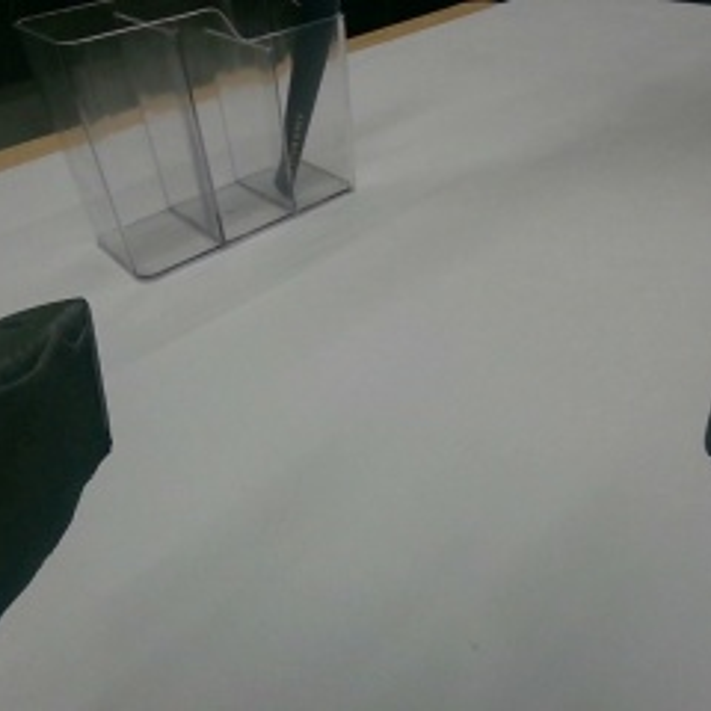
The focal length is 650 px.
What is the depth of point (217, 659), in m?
0.156
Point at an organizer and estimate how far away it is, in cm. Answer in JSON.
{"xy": [197, 90], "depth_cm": 26.2}
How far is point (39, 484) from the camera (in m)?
0.078
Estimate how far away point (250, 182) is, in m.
0.301
